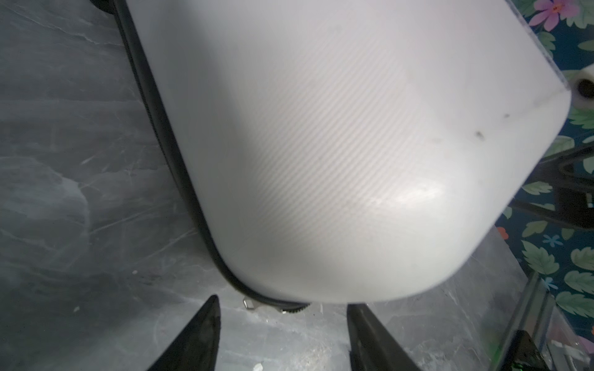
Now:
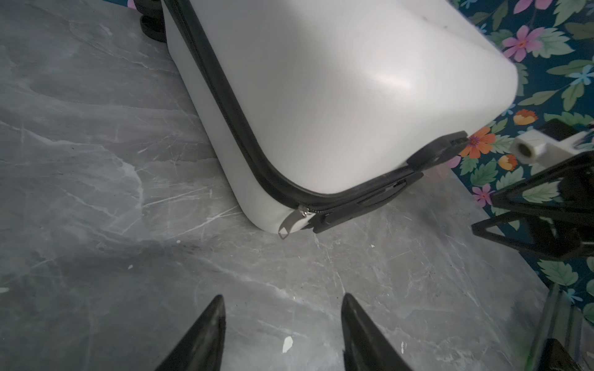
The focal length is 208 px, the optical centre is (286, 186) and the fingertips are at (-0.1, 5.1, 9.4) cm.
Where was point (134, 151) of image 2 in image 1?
[77, 161]
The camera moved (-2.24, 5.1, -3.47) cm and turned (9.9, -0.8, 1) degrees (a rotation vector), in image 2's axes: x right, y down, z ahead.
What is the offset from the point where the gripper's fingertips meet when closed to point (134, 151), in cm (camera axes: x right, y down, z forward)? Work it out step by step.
In image 1: (77, 161)
Lens distortion: small
Corrected for the turn = (77, 161) rotated by (-9.9, 0.8, -1) degrees = (84, 201)
Shift in x = 84 - 134 = -50 px
Pixels from centre = 84 - 286 = -202 px
Depth = (focal length * move right - pixels from centre * move ahead) / shift = (208 * (-2.24) - (-202) * (-3.47)) / (-50) = (-465.92 - 700.94) / (-50) = -1166.86 / (-50) = 23.3 cm
Right of the camera = (x - centre x) * depth / focal length = (134 - 286) * 23.3 / 208 = -17.0 cm
Down from the camera = (y - centre y) * depth / focal length = (151 - 186) * 23.3 / 208 = -3.9 cm
From the fingertips = (right, down, depth) - fingertips = (-17.0, -3.9, 23.3) - (-0.1, 5.1, 9.4) = (-16.9, -9.0, 13.9) cm
Between the fingers? no
